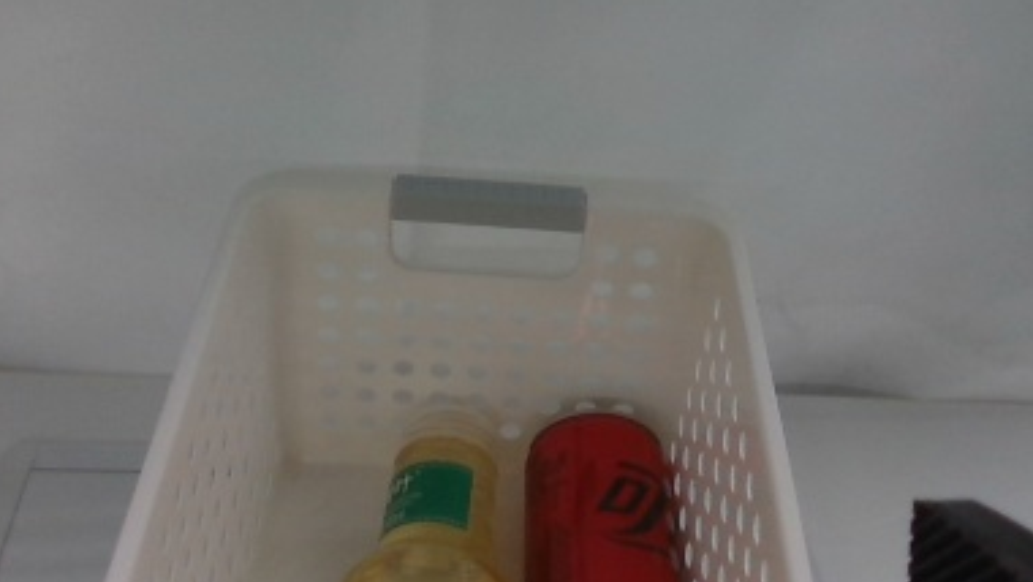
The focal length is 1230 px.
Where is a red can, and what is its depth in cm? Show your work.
Pixel: (604, 569)
Edges: (526, 518), (672, 518)
Size in the image = 672 − 526 = 146 px
Actual size ≈ 5.4 cm
Distance = focal length × actual size ÷ size in the image = 1230 × 5.4 ÷ 146 = 45.5 cm
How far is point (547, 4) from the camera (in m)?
0.447
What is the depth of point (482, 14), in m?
0.450
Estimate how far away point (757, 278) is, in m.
0.541
